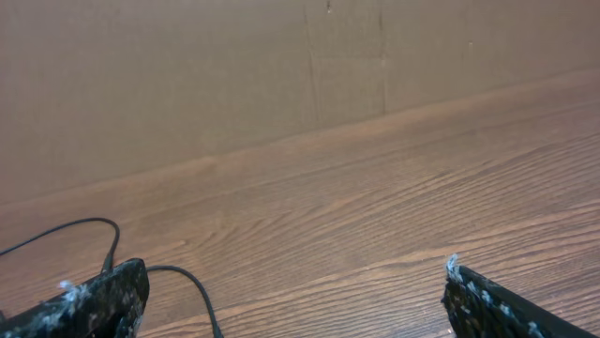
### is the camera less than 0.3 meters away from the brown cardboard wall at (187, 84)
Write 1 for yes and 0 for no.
0

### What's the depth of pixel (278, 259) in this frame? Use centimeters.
33.8 centimeters.

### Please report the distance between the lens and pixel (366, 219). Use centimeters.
37.2 centimeters, roughly.

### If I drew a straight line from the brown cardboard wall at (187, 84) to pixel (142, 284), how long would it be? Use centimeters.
Looks like 52.3 centimeters.

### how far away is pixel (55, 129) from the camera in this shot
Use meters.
0.541 meters from the camera.

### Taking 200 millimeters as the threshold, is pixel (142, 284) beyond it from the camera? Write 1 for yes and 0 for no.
0

